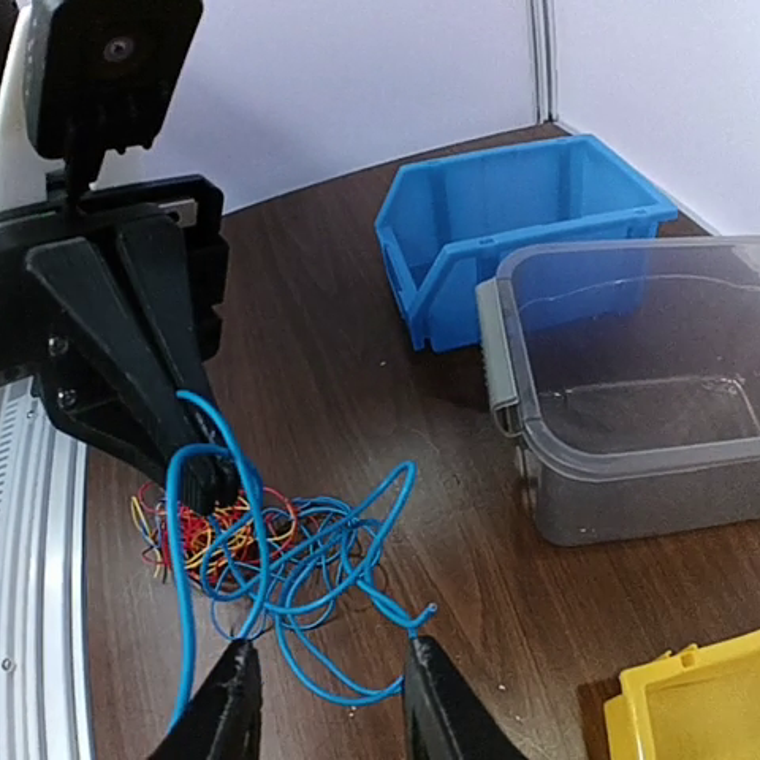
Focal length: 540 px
<question>Along the tool's pointing axis, how far past the tip is the yellow bin near (740, 697), in cm? Answer in JSON.</question>
<answer>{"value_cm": 6}</answer>
<question>How far ahead of the fingertips, along the gripper's axis, is the grey bin near (656, 364), in cm? Answer in JSON.</question>
<answer>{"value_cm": 28}</answer>
<question>Left/right offset of the grey bin near (656, 364) with respect to the end effector, in cm? Answer in JSON. Use signs: + is right.</question>
<answer>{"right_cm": 26}</answer>
<question>Estimate how far the yellow bin near (740, 697) sits to the left or right of the gripper tips. [cm] Answer in JSON. Use signs: + is right.</question>
<answer>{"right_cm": 25}</answer>
<question>Quick one: in the hand's frame, is the yellow bin near (740, 697) up or down from the tool line, and how far, in cm? Answer in JSON. Use signs: + is up.</question>
<answer>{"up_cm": -18}</answer>
